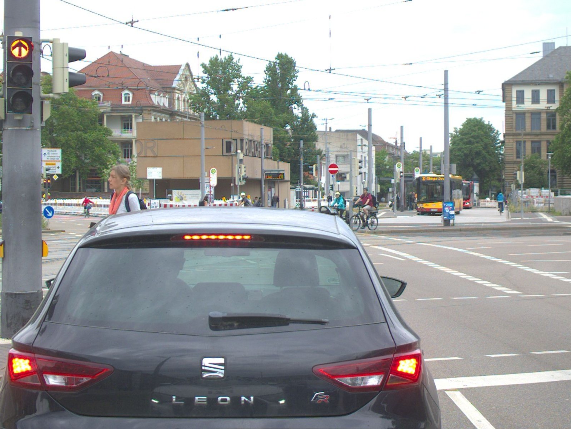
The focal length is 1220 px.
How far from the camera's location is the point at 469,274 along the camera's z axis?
24.8 m

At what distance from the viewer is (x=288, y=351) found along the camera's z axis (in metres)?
4.30

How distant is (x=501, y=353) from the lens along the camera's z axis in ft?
40.8

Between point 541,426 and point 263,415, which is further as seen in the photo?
point 541,426

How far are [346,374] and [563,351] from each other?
882cm

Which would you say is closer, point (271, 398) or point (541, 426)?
point (271, 398)

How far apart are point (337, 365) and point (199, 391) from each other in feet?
1.59

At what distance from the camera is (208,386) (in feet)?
13.7

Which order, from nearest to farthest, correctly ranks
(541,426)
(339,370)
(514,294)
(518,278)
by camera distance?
(339,370) < (541,426) < (514,294) < (518,278)

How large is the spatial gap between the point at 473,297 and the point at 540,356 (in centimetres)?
760

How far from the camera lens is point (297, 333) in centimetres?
430

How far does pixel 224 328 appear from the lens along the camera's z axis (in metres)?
4.27

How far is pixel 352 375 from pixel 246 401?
38 centimetres

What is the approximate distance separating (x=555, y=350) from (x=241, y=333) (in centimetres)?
888

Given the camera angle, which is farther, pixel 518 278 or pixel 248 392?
pixel 518 278

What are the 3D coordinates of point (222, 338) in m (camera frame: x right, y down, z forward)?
(-0.22, 0.44, 4.35)

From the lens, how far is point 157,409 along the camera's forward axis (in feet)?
13.8

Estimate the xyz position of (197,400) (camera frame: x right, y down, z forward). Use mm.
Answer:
(-299, 631, 4176)

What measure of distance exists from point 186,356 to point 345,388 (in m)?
0.56

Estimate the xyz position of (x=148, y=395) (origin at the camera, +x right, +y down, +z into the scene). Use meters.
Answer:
(-0.47, 0.61, 4.18)

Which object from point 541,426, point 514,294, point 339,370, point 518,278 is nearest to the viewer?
point 339,370

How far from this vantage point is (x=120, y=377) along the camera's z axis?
4.17 m

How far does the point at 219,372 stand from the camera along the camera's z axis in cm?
419
